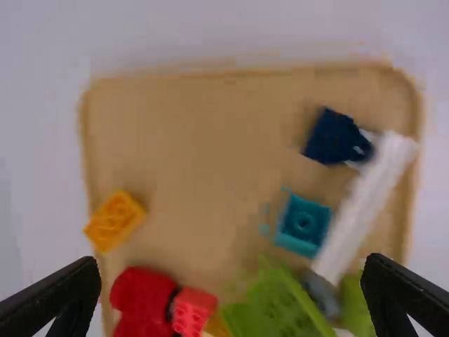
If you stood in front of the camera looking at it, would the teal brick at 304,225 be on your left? yes
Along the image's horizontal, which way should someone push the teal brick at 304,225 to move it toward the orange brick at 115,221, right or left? left
